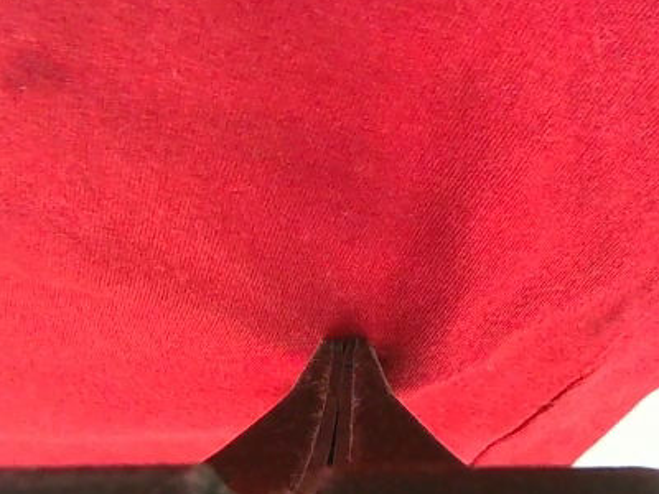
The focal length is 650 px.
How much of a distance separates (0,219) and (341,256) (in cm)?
6.4

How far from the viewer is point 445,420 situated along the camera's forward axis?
166 millimetres

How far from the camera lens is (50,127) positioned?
0.357 ft

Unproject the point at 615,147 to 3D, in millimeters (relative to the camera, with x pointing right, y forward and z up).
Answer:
(47, 103, 16)

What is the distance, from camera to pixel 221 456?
0.08 meters

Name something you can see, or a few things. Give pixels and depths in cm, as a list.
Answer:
- fabric (336, 86): 10.0 cm

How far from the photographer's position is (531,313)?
0.13 m

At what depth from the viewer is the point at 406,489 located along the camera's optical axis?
3.2 cm

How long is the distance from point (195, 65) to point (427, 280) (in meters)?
0.06

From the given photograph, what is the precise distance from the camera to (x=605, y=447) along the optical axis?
186 mm

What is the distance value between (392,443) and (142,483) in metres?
0.06

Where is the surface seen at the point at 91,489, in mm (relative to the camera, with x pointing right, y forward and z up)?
(-12, 34, -13)

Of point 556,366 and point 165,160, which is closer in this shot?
point 165,160

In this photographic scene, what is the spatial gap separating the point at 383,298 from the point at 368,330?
11 millimetres

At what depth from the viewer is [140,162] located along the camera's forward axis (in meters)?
0.11

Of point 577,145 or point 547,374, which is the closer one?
point 577,145

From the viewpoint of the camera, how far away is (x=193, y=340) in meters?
0.15
